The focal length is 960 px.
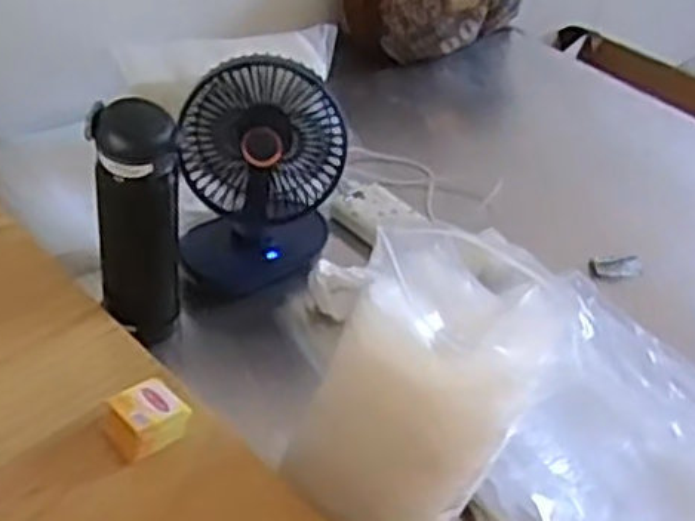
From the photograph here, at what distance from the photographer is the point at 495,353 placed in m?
0.53

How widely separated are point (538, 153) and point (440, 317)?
86.7 cm

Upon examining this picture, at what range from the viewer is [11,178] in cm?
90.8

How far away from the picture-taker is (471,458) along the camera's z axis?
1.892 ft

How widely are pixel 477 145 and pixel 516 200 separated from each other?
0.11m

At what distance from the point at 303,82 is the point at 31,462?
0.40 meters

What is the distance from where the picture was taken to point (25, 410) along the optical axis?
0.72 m

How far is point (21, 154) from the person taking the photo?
36.36 inches

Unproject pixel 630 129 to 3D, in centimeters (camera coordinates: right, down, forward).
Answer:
(38.4, -17.8, 130.7)

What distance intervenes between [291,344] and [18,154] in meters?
0.34

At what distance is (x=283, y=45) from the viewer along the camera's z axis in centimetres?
102.3

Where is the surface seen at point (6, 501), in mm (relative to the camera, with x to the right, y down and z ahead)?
(-236, 167, 656)

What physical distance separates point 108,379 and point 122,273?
0.09 meters

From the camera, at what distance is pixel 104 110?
70.5 centimetres

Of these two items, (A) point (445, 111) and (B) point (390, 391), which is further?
(A) point (445, 111)

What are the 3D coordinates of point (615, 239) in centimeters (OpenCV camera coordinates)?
(37.4, -3.0, 134.4)

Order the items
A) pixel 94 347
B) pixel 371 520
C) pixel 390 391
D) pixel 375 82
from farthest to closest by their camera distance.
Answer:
pixel 375 82
pixel 94 347
pixel 371 520
pixel 390 391

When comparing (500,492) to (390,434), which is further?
(500,492)

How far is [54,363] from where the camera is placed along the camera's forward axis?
2.459 feet

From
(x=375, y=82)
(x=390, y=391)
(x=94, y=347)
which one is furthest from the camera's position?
(x=375, y=82)

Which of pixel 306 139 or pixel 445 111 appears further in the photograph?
pixel 445 111

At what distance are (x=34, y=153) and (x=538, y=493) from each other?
0.57m

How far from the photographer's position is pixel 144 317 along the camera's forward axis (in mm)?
794
